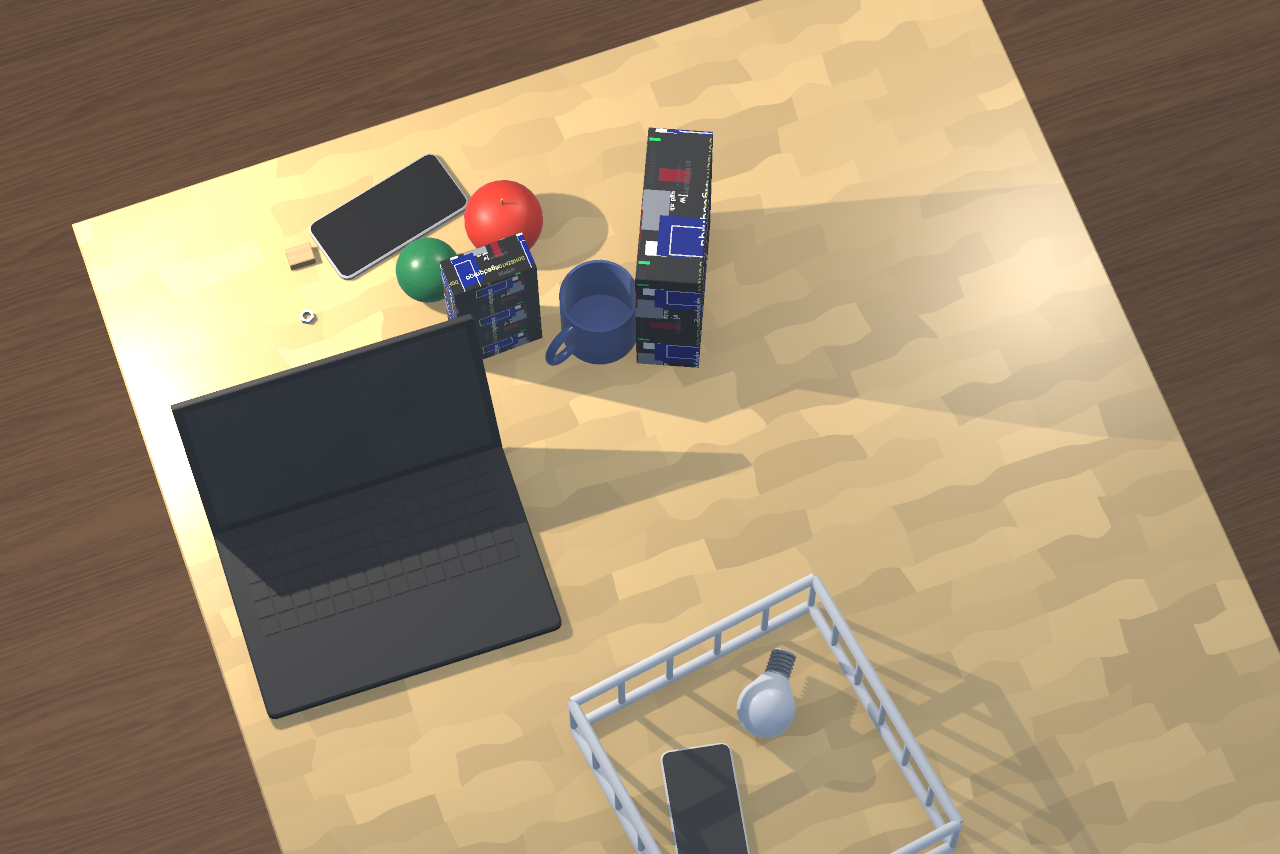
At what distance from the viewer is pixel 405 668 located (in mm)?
3349

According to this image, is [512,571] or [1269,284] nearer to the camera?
[512,571]

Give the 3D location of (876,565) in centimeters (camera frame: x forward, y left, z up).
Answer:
(339.9, -23.6, -13.8)

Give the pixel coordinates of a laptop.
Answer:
(367,517)

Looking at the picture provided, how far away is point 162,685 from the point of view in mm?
4195

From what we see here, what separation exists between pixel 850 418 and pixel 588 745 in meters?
0.436

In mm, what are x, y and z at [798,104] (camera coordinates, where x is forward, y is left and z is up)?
(3590, -167, 340)

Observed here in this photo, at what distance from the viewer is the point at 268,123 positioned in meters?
4.482

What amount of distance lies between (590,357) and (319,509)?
316mm

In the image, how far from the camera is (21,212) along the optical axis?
4.436 m

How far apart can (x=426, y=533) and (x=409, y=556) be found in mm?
29

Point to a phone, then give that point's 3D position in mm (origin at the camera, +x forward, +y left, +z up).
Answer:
(388, 216), at (3535, 261, 218)

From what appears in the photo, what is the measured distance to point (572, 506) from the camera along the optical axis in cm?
342.4

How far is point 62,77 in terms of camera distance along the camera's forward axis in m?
4.509

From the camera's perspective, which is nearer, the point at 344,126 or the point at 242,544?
the point at 242,544

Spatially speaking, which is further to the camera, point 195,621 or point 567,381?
point 195,621

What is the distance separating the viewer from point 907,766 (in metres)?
3.308

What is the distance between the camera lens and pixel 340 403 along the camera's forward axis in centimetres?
332.6

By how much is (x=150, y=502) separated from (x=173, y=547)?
0.224ft
